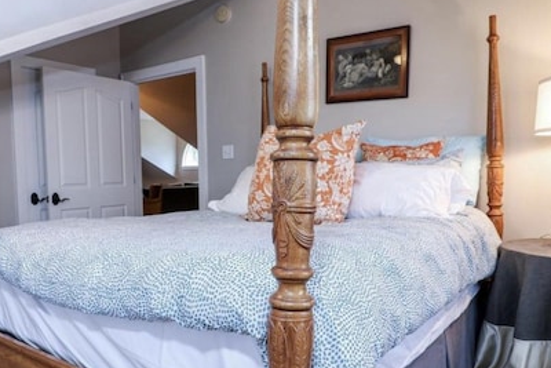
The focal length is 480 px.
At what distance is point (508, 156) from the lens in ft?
8.71

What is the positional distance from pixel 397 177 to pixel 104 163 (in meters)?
2.49

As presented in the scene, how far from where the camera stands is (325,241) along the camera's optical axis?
1294 mm

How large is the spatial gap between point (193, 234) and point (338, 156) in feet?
3.02

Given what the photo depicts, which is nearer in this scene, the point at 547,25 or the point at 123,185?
the point at 547,25

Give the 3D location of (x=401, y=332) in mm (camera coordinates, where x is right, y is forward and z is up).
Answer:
(300, 1177, -359)

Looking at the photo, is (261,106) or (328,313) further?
(261,106)

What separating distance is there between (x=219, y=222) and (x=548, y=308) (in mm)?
1312

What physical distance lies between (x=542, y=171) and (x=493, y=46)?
671mm

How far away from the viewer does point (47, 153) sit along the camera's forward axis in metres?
3.39

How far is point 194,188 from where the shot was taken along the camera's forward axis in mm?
7110

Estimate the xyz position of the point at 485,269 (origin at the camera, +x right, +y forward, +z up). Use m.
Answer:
(0.87, 2.08, -0.36)

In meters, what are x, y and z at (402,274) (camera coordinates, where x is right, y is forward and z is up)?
(0.34, 1.31, -0.24)

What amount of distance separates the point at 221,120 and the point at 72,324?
2548mm

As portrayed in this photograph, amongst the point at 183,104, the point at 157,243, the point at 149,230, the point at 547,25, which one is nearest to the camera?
the point at 157,243

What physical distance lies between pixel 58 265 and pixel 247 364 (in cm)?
66

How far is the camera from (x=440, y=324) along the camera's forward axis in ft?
5.58

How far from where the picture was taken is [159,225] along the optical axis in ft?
6.14

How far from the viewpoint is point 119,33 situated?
4.30m

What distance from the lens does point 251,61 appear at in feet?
11.6

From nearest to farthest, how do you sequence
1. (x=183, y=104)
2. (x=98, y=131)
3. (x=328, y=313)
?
(x=328, y=313)
(x=98, y=131)
(x=183, y=104)

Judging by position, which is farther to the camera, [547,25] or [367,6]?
[367,6]

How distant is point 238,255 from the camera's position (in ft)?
3.55
